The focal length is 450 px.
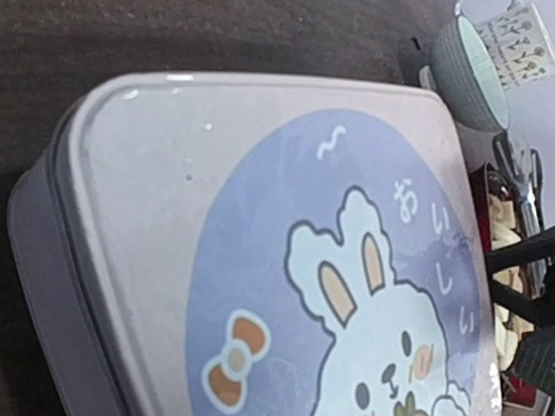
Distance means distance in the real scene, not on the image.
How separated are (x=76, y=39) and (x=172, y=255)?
110mm

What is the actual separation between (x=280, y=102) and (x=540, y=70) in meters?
0.448

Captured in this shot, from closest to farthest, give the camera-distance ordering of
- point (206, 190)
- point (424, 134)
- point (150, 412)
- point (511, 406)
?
1. point (150, 412)
2. point (206, 190)
3. point (424, 134)
4. point (511, 406)

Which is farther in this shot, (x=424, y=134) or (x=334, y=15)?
(x=334, y=15)

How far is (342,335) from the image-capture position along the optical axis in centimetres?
12.7

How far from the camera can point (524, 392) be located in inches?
15.66

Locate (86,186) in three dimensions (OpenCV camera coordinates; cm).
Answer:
(-3.6, -0.5, 8.1)

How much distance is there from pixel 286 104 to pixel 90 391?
0.296 feet

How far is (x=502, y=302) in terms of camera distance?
22.0 cm

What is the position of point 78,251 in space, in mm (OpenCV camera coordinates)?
(-38, 8, 80)

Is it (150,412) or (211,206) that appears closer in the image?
(150,412)

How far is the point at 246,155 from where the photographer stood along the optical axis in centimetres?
11.0

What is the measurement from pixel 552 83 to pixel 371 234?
67.6 centimetres

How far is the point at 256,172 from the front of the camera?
112 millimetres

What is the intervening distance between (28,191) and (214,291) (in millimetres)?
52

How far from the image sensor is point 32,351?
0.375 feet

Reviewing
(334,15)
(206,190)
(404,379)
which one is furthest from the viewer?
(334,15)

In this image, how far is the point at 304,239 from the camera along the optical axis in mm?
122

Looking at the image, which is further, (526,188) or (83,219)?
(526,188)

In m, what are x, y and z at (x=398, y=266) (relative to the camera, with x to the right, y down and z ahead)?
(0.043, 0.020, 0.154)

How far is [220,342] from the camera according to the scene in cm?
9.6

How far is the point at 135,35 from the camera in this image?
0.566 ft

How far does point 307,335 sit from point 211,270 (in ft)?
0.118
